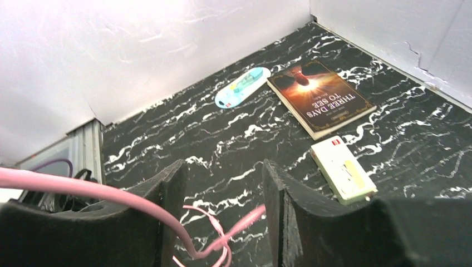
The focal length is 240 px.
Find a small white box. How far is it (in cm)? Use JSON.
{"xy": [342, 169], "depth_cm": 39.6}
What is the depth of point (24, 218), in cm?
3.9
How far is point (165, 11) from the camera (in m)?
0.60
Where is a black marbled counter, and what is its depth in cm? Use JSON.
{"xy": [234, 139], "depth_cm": 53.9}
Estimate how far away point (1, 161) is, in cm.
68.6
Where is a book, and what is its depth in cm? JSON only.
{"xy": [321, 98], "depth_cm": 52.8}
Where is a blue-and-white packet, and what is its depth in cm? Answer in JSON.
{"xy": [242, 87], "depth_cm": 62.4}
